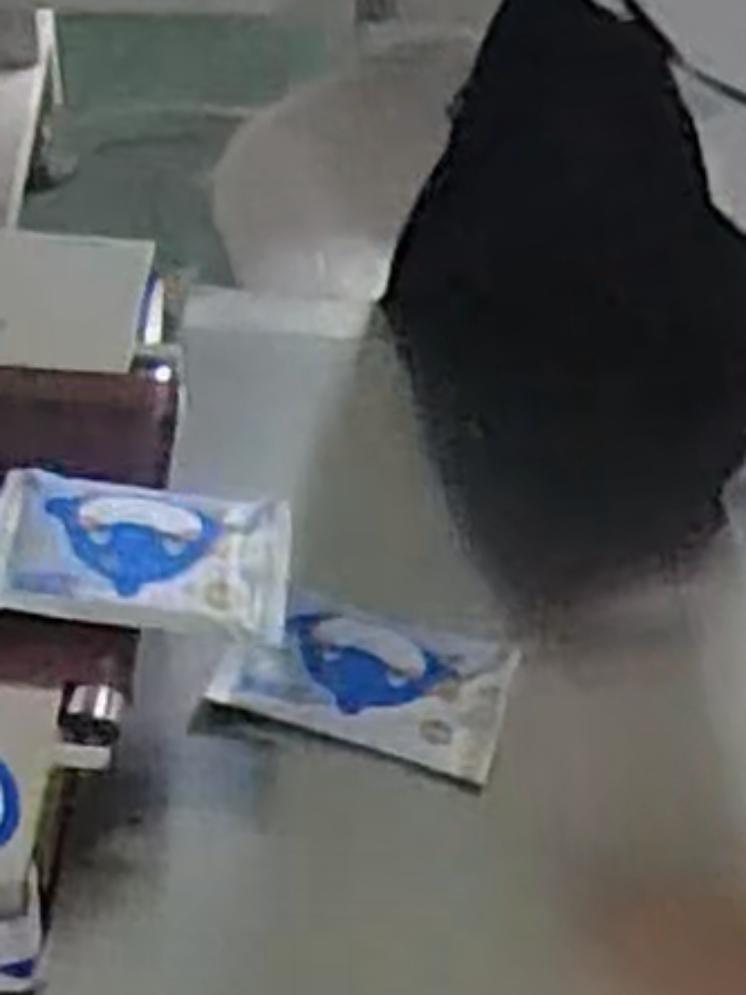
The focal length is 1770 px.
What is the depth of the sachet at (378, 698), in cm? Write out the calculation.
Endpoints: (229, 649), (504, 721)
Physical size ≈ 14.4 cm
Apparent size = √((504 − 229)² + (721 − 649)²) = 284 px
Distance = focal length × physical size ÷ apparent size = 1770 × 14.4 ÷ 284 = 89.7 cm
